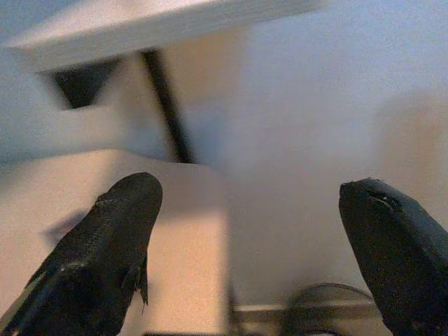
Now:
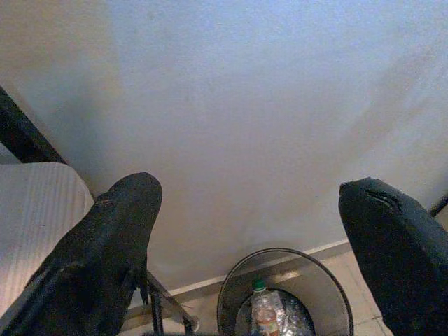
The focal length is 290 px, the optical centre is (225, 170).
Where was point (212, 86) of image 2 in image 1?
[307, 130]
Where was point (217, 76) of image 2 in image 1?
[312, 124]
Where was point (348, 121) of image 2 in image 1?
[420, 174]
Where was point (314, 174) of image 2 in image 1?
hidden
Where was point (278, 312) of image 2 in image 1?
out of view
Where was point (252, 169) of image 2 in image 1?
[327, 202]
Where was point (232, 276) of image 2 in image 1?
[293, 308]
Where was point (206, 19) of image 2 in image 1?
[311, 87]
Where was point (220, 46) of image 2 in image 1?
[318, 104]
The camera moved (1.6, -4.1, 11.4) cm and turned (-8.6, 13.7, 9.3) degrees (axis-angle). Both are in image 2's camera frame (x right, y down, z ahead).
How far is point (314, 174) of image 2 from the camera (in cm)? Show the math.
Same point in image 1: hidden, so can't triangulate
Estimated depth ≈ 48.5 cm
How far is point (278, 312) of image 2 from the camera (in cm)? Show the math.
Same point in image 1: out of view, so can't triangulate
Estimated depth ≈ 74.3 cm
